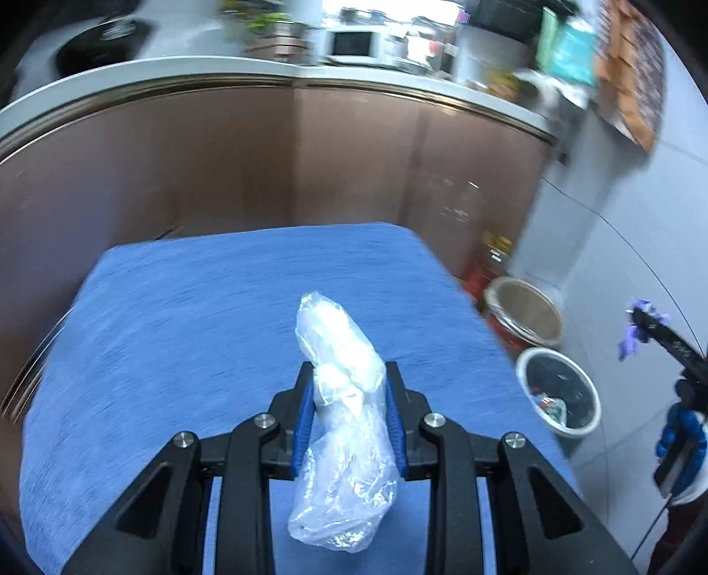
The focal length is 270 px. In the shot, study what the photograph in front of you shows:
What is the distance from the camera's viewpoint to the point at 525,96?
2.607ft

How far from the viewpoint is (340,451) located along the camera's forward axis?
0.085 m

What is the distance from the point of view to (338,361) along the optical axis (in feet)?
0.367

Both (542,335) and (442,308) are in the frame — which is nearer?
(442,308)

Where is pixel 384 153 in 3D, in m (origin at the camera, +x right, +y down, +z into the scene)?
(0.118, -0.496, 0.828)

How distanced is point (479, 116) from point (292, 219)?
833 mm

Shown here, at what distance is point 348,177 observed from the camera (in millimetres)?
920

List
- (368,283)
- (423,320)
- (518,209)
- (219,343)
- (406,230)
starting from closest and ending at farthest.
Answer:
(219,343), (423,320), (368,283), (406,230), (518,209)

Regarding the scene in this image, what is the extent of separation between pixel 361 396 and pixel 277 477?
0.046m

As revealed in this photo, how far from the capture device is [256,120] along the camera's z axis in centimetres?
62.9

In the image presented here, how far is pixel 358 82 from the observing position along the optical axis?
684 mm

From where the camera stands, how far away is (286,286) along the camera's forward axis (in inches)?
13.10

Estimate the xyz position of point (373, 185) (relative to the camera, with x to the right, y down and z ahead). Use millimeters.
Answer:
(83, -407, 915)

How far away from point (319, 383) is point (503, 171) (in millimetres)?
931

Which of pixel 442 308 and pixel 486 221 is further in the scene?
pixel 486 221

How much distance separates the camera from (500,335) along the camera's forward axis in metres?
0.622

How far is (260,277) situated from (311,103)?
31.04 inches

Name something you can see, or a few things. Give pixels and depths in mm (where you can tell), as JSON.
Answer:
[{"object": "blue cloth", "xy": [177, 319], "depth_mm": 274}, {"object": "crumpled clear plastic bag", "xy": [343, 425]}]
